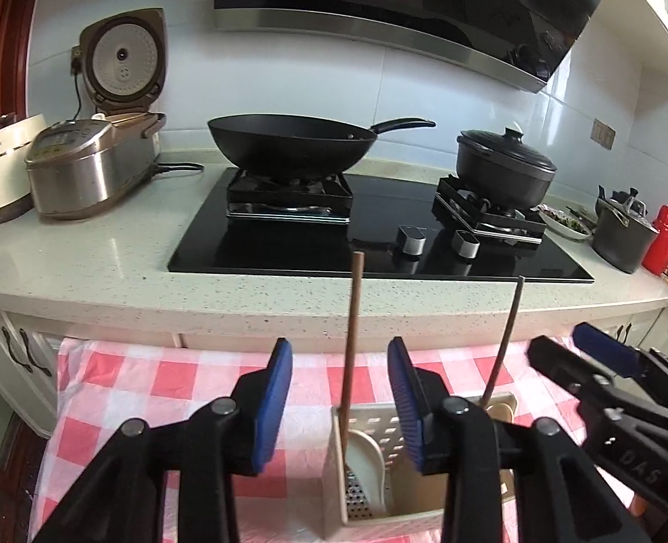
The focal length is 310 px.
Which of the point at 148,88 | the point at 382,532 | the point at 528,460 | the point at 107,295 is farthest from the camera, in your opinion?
the point at 148,88

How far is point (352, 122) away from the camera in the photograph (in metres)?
0.787

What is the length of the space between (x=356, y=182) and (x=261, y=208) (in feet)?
1.009

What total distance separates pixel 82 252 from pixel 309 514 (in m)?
0.480

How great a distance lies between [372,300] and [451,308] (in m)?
0.105

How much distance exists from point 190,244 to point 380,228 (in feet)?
1.039

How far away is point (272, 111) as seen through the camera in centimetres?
74.3

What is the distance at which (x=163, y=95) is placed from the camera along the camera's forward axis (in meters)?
0.662

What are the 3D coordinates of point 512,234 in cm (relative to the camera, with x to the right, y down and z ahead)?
(38.3, -7.9, 59.5)

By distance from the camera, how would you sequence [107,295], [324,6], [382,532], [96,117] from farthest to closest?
[324,6] → [96,117] → [107,295] → [382,532]

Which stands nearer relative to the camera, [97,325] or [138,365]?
[97,325]

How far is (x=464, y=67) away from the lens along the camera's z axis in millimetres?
699

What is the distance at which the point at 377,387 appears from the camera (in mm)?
380

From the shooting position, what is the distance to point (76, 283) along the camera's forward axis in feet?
1.056

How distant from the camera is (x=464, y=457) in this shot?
6.3 cm

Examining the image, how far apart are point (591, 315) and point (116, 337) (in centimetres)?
80.0

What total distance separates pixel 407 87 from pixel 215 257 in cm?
69.5

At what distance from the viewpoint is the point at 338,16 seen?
531 mm

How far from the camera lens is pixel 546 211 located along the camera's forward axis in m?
0.801

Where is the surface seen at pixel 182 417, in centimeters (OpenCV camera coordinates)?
(-17.5, 16.8, 30.3)

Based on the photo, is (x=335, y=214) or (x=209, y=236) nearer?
(x=209, y=236)

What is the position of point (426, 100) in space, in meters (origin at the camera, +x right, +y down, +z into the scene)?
(0.259, -0.483, 0.767)

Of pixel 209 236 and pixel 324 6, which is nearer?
pixel 209 236
